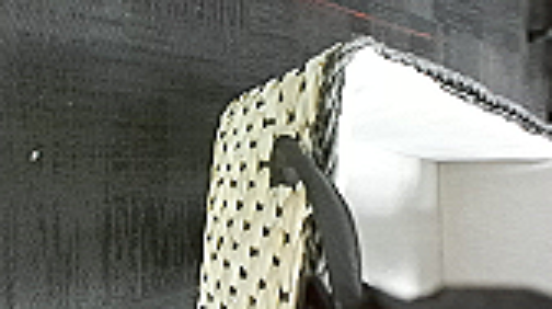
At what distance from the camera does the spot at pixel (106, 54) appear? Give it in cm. About 45.2 centimeters from the camera.
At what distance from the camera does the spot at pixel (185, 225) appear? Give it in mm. Approximately 516 millimeters.
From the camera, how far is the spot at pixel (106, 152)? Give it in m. About 0.452 meters.
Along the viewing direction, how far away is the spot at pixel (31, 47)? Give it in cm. Its depth is about 40.3 centimeters.
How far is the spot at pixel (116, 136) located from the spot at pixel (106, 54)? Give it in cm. ~12.7 centimeters
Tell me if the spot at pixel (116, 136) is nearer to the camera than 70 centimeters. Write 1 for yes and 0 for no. 1
